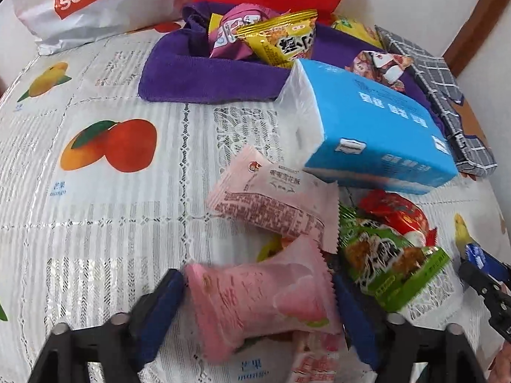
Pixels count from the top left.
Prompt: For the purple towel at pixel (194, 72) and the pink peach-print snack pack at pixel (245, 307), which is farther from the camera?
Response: purple towel

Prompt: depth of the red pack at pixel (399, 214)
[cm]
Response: 13.9

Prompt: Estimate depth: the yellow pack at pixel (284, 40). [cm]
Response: 15.4

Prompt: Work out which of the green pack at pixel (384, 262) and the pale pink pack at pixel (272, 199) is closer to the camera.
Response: green pack

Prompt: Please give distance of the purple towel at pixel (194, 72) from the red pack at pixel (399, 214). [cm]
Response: 18.6

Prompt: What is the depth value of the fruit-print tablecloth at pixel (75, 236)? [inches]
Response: 4.4

